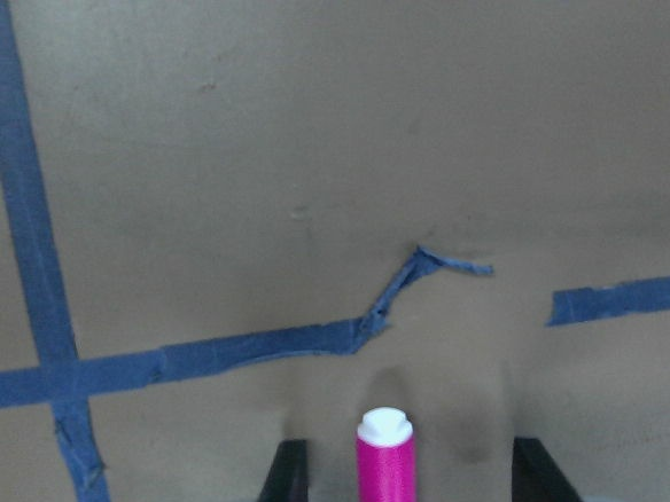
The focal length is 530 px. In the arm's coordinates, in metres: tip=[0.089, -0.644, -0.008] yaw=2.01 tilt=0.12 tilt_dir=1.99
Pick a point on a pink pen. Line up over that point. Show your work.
Pink pen: at (386, 449)
Spot straight below the gripper: (409, 470)
Error right in the image ≈ -0.010 m
Error up in the image ≈ 0.016 m
Image right, in the arm's axes = (cos(yaw), sin(yaw)) = (cos(2.01), sin(2.01)) = (-0.425, 0.905)
Image up, in the arm's axes = (-sin(yaw), cos(yaw)) = (-0.905, -0.425)
Move = error right × image right + error up × image up = -0.010 × (-0.425, 0.905) + 0.016 × (-0.905, -0.425) = (-0.010, -0.016) m
Goal = tip + move = (0.089, -0.644) + (-0.010, -0.016) = (0.079, -0.660) m
Distance to move = √((-0.010)² + (-0.016)²) = 0.019 m
Already lined up (within 0.02 m)? 0.019 < 0.02, so yes
